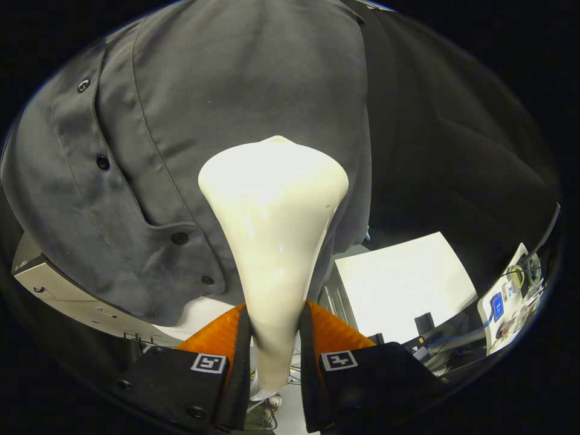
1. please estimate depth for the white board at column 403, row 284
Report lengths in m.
Roughly 0.525 m
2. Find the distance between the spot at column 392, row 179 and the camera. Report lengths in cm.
Roughly 90.5 cm
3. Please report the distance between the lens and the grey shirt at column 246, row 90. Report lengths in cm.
Roughly 10.1 cm
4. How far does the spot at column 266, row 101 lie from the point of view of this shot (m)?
Roughly 0.107 m
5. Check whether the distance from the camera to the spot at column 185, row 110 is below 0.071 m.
No
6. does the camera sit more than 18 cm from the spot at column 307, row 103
No
